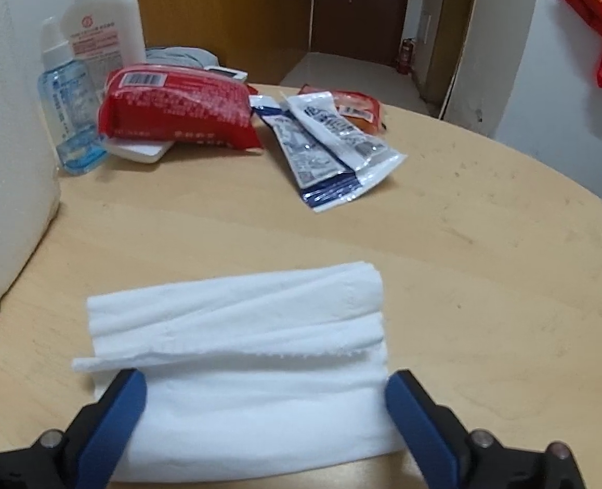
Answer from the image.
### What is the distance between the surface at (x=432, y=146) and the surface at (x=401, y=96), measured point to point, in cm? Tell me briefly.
They're about 265.1 centimetres apart.

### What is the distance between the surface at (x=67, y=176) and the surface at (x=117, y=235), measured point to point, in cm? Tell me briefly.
They're about 10.0 centimetres apart.

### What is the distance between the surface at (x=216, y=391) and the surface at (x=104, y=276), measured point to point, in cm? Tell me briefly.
They're about 8.7 centimetres apart.

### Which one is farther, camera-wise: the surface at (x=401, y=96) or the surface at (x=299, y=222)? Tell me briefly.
The surface at (x=401, y=96), by depth.

